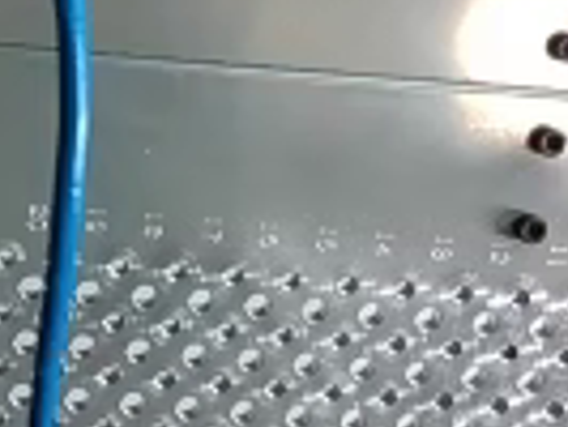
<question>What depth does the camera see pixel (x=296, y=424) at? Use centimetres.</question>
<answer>46.8 centimetres</answer>
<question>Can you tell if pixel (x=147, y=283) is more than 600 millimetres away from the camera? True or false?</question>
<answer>false</answer>
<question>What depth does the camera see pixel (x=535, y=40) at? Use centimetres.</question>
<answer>45.3 centimetres</answer>
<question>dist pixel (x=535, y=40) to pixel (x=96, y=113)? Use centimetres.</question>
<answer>14.6 centimetres</answer>
